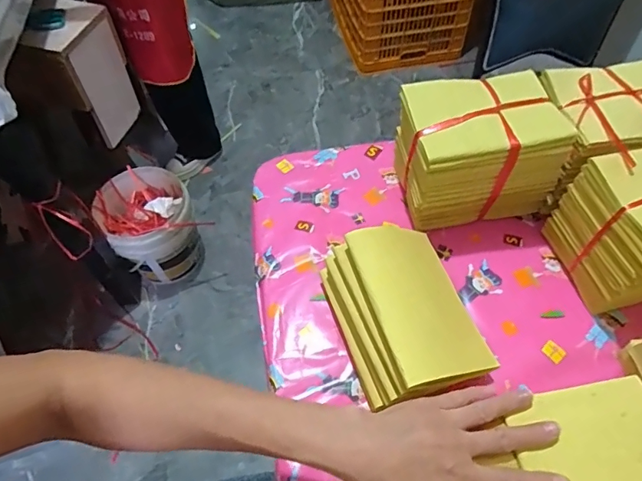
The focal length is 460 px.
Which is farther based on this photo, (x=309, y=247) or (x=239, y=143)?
(x=239, y=143)

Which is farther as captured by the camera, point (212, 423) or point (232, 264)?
point (232, 264)

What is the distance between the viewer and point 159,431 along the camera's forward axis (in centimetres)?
32.1

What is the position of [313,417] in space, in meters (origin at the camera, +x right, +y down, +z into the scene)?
(-0.006, 0.129, 0.334)

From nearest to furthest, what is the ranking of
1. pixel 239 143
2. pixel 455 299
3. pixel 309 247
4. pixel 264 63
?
pixel 455 299, pixel 309 247, pixel 239 143, pixel 264 63

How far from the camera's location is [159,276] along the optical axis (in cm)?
134.8

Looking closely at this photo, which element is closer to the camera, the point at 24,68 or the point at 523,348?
the point at 523,348

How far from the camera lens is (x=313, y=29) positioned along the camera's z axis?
2.000 m

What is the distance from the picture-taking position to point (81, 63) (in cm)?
111.7

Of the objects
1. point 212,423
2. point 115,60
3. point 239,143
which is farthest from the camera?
point 239,143

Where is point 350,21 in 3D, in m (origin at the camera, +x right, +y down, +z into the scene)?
(0.115, -0.871, 1.809)

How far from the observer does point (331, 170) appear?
620 millimetres

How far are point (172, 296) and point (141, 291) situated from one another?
0.298ft

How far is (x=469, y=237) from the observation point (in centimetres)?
56.0

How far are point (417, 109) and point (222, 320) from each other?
3.258 ft

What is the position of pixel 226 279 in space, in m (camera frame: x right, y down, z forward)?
(-0.284, 0.116, 1.372)

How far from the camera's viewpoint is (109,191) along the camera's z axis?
124.9cm

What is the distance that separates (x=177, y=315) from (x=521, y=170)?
1.118m

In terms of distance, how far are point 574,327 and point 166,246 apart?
3.202 ft

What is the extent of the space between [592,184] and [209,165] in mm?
1363

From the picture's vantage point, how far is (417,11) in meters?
1.620

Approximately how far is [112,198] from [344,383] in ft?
3.418

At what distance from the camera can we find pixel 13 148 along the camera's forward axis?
1068 mm
